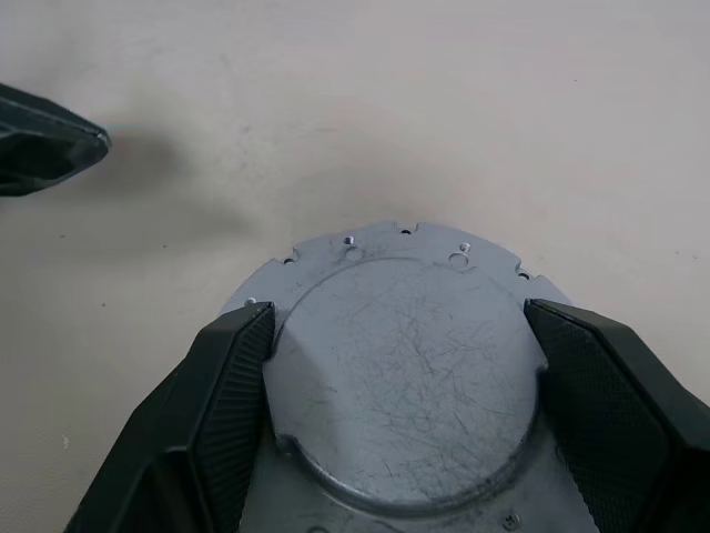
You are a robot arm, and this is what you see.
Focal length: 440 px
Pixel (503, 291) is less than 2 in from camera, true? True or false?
false
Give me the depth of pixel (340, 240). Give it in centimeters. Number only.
11.4
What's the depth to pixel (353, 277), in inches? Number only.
4.0
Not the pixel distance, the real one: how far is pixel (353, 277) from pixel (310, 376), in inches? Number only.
1.0
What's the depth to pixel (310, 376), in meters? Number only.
0.088
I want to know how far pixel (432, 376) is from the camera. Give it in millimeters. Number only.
87
